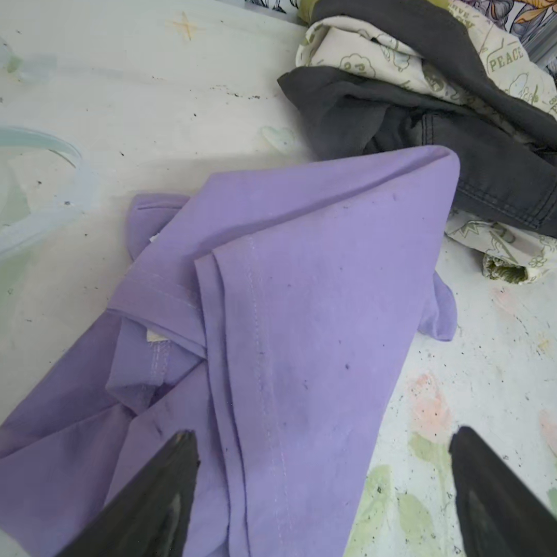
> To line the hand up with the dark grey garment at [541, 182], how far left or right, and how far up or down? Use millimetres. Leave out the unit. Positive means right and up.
[192, 2]
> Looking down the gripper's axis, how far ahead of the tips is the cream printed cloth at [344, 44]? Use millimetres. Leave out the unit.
304
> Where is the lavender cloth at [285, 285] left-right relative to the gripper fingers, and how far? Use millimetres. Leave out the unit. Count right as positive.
-21
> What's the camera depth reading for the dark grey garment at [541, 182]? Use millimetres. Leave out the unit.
306
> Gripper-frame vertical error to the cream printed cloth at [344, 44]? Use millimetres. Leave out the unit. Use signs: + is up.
104
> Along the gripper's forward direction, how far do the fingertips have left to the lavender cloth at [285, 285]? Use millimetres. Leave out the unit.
103
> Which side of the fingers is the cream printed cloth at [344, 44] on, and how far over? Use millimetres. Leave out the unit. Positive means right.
21
